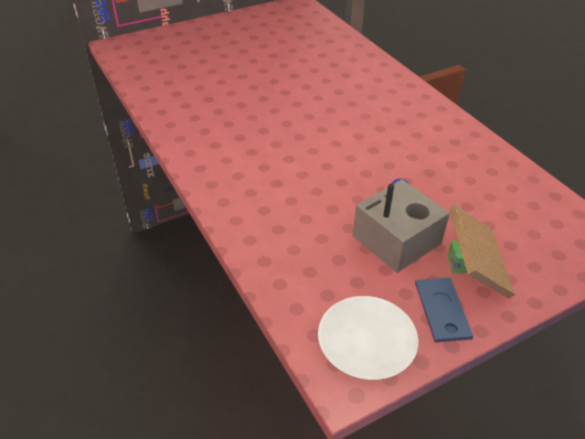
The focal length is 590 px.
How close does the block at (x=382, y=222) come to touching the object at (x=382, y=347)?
7.5 centimetres.
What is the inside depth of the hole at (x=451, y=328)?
0.7 centimetres.
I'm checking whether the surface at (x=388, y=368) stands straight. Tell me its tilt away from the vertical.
67°.
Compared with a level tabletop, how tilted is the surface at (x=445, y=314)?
0°.
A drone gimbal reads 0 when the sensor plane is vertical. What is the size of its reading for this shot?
44°.
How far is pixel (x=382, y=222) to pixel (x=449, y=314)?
18.2 centimetres.
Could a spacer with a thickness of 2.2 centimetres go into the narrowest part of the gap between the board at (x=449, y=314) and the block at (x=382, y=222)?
Yep.
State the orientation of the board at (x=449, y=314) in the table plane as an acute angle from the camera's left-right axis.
84°.
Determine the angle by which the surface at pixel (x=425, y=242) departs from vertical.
0°.
